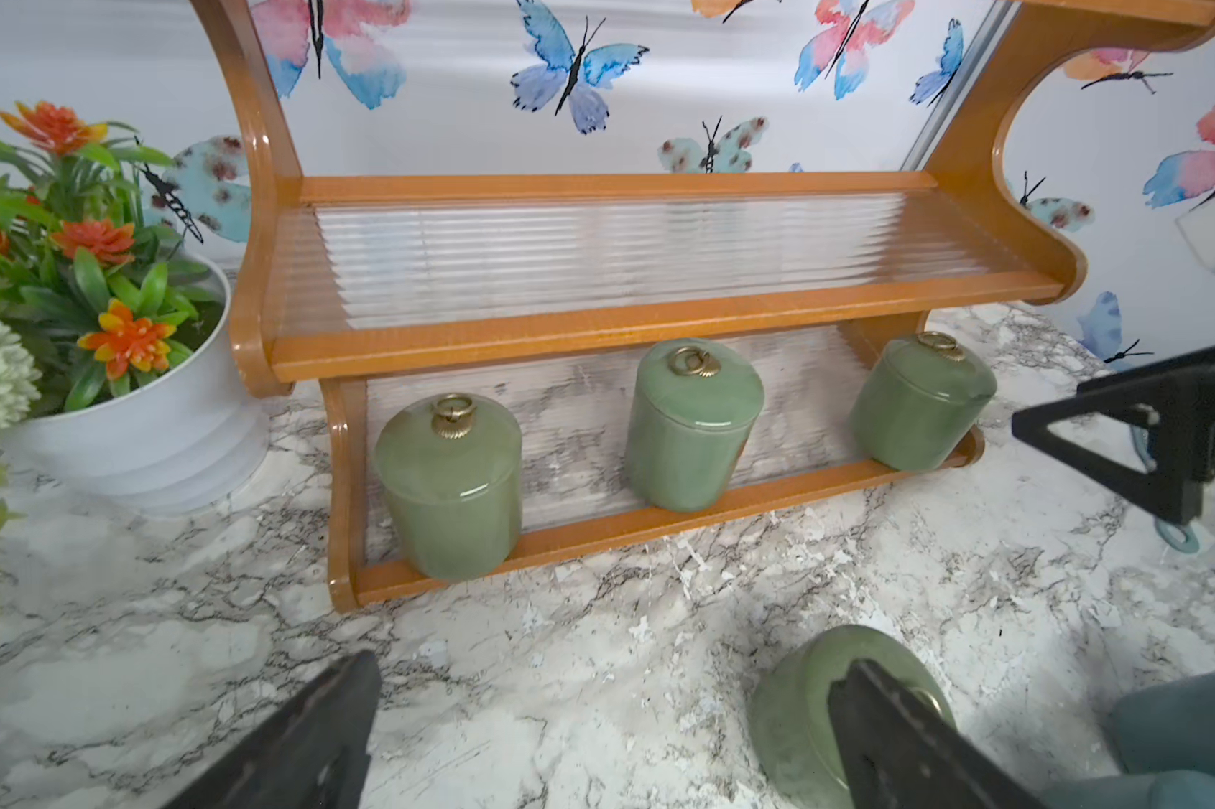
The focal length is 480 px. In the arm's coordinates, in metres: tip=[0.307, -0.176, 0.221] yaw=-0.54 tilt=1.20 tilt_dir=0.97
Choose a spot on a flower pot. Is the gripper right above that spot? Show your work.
Flower pot: at (160, 449)
Where the gripper would land: (542, 794)
Gap right in the picture ≈ -0.216 m
Gap up in the picture ≈ 0.128 m
Picture right, in the arm's axes = (cos(yaw), sin(yaw)) = (cos(-0.54), sin(-0.54)) = (0.858, -0.514)
Picture up, in the arm's axes = (-sin(yaw), cos(yaw)) = (0.514, 0.858)
Move = gap right × picture right + gap up × picture up = -0.216 × (0.858, -0.514) + 0.128 × (0.514, 0.858) = (-0.120, 0.221) m
Target = tip + move = (0.307, -0.176) + (-0.120, 0.221) = (0.187, 0.045) m
Distance to move = √((-0.120)² + 0.221²) = 0.251 m
Lined up (within 0.02 m)? 0.251 ≥ 0.02, so no
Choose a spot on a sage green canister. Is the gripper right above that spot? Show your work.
Sage green canister: at (927, 389)
Where the gripper would land: (542, 794)
Gap right in the picture ≈ 0.241 m
Gap up in the picture ≈ 0.199 m
Picture right, in the arm's axes = (cos(yaw), sin(yaw)) = (cos(-0.54), sin(-0.54)) = (0.858, -0.514)
Picture up, in the arm's axes = (-sin(yaw), cos(yaw)) = (0.514, 0.858)
Move = gap right × picture right + gap up × picture up = 0.241 × (0.858, -0.514) + 0.199 × (0.514, 0.858) = (0.309, 0.047) m
Target = tip + move = (0.307, -0.176) + (0.309, 0.047) = (0.616, -0.129) m
Distance to move = √(0.309² + 0.047²) = 0.313 m
Lined up (within 0.02 m)? 0.313 ≥ 0.02, so no
